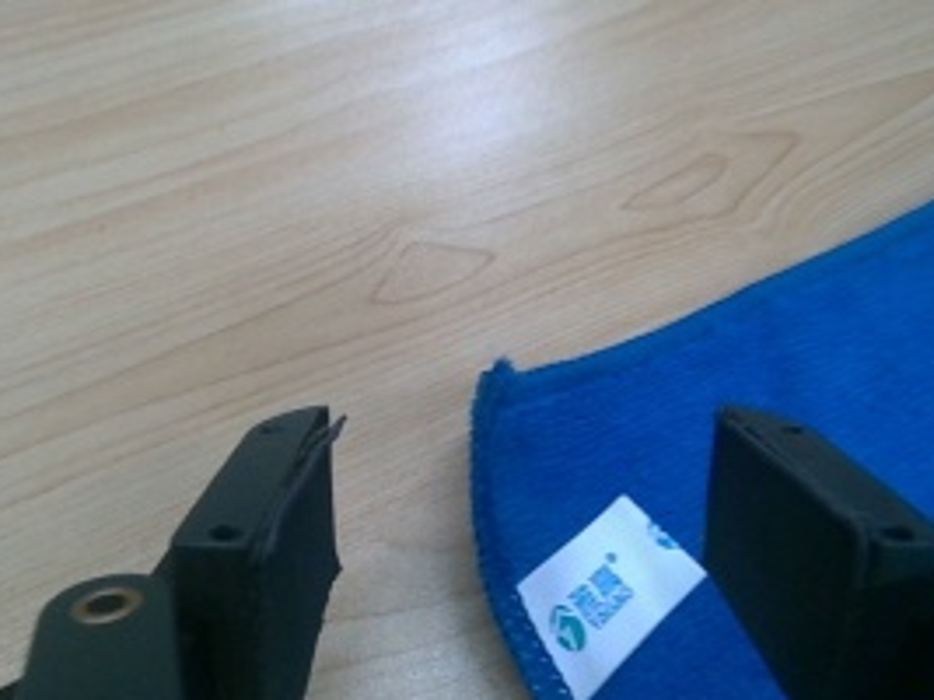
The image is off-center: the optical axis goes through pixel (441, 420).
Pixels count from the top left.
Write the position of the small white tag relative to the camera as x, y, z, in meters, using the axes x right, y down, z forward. [0.031, 0.029, 0.136]
